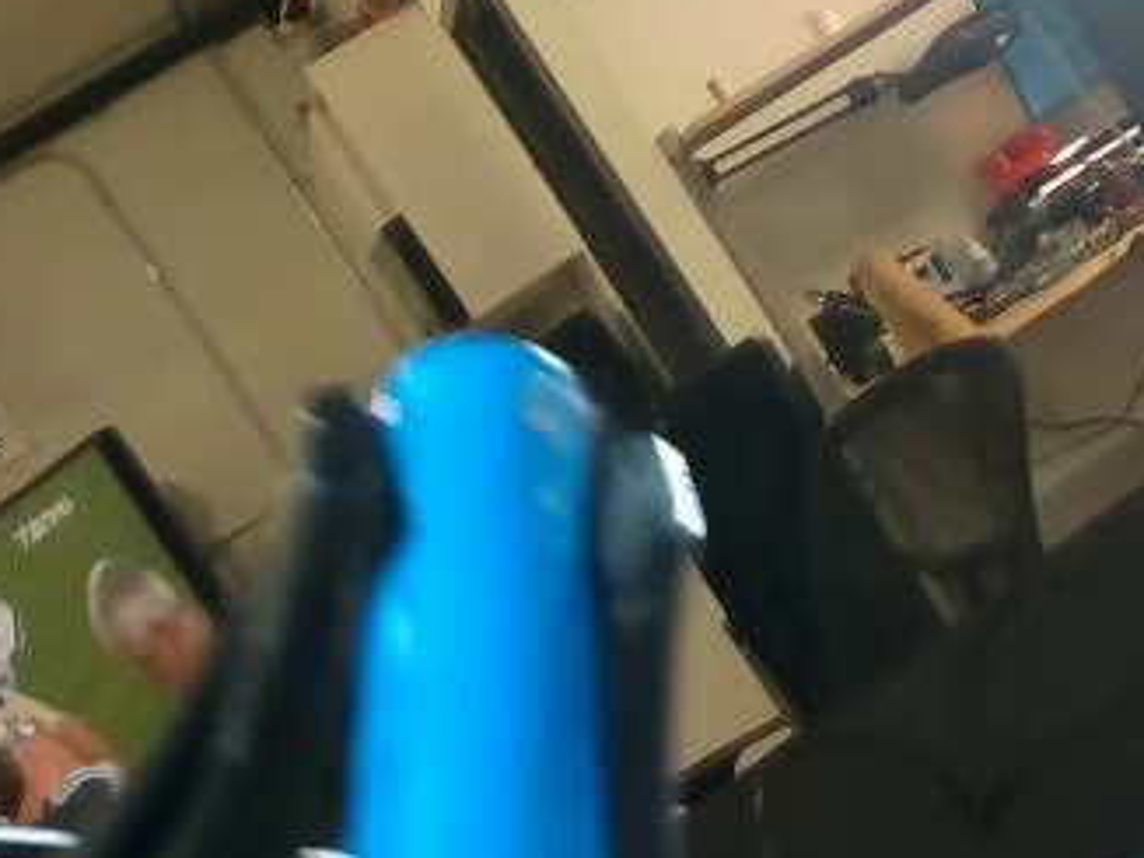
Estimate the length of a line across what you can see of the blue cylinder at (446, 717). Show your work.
Real span ~ 1.8 cm
Edges: (358, 720), (599, 712)
Span in the image = sqrt((599 - 358)**2 + (720 - 712)**2) = 241 px
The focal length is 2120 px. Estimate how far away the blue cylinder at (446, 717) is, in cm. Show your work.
Depth = focal length * real span / span in the image = 2120 * 1.8 / 241 = 15.8 cm
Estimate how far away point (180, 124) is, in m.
5.979
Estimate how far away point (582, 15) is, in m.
4.179
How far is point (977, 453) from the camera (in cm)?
236.7
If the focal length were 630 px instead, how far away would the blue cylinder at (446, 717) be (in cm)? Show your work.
Depth = focal length * real span / span in the image = 630 * 1.8 / 241 = 4.7 cm
